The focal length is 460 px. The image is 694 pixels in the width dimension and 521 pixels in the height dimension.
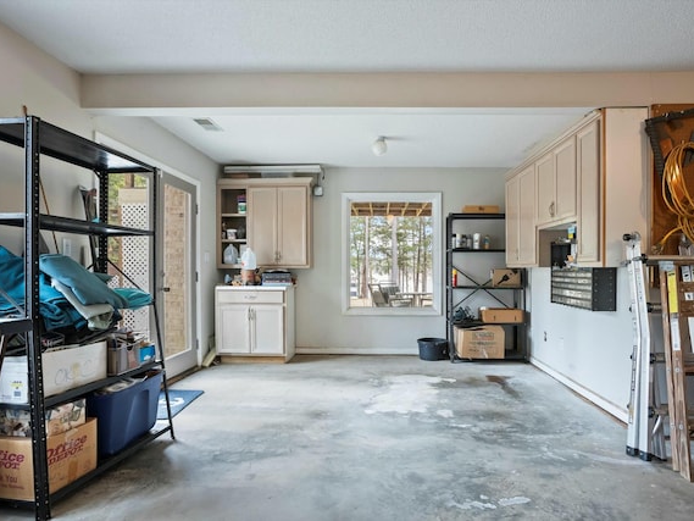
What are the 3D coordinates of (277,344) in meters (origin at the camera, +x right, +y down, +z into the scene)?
(-0.82, 0.99, 5.46)

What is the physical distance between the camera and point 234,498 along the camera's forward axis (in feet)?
7.55

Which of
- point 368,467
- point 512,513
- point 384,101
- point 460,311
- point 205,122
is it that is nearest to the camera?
point 512,513

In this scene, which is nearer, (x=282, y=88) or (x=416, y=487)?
(x=416, y=487)

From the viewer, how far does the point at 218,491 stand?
237 cm

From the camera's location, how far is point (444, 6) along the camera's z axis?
2.34 meters

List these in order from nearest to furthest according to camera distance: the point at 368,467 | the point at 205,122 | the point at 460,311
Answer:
the point at 368,467 → the point at 205,122 → the point at 460,311

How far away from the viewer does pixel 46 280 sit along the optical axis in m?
2.29

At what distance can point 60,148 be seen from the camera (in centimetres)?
264

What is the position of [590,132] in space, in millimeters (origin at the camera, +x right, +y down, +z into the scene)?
(1758, -924, 3377)

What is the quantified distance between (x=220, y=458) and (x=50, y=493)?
0.90 meters

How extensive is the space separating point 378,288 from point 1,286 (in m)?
4.75

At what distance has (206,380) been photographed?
4.69 metres

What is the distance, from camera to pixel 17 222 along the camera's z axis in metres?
2.22

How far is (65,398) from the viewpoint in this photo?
216 centimetres

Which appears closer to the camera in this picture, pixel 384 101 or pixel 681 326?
pixel 681 326

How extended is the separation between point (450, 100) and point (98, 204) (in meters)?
2.58

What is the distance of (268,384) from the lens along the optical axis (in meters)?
4.51

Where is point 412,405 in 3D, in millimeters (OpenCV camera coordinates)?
(542, 1199, 3840)

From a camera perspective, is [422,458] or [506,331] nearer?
[422,458]

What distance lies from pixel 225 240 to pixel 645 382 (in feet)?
15.4

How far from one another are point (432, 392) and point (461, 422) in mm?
830

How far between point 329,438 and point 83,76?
9.82ft
